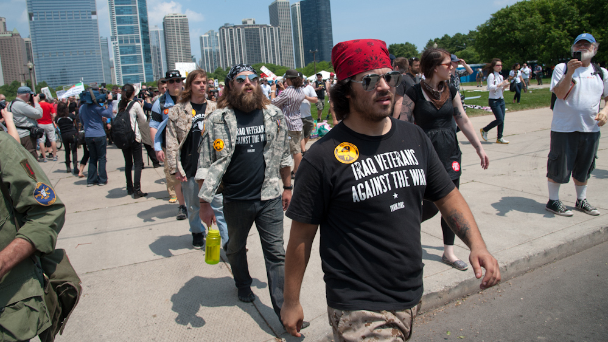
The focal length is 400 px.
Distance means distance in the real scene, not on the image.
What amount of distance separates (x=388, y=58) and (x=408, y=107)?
1953 mm

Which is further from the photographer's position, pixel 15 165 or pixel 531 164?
pixel 531 164

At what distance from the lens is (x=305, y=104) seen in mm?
8109

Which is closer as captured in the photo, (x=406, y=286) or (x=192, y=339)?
(x=406, y=286)

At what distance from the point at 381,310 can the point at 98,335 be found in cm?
248

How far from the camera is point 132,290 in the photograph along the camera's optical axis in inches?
152

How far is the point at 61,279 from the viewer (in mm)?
2018

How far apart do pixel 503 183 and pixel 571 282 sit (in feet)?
10.1

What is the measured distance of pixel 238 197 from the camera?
10.4 feet

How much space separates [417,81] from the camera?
7586 millimetres

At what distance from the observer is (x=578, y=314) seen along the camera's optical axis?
3238mm

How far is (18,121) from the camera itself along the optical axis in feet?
24.3

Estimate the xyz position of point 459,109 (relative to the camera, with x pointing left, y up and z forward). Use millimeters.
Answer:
(-1464, 580, 3809)

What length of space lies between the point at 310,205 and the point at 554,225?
4.25m

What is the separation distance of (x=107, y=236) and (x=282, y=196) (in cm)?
326

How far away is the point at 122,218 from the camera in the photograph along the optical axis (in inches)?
247

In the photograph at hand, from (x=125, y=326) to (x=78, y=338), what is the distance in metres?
0.34

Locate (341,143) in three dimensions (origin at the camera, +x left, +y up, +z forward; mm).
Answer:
(-166, 120, 1773)

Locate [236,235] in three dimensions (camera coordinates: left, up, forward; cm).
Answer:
(54, -52, 325)

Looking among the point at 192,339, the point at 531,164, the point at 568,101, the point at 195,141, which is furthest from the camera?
the point at 531,164

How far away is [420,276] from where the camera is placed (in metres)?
1.87

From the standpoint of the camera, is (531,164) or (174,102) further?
(531,164)

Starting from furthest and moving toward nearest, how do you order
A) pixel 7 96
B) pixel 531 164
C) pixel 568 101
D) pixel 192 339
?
1. pixel 7 96
2. pixel 531 164
3. pixel 568 101
4. pixel 192 339
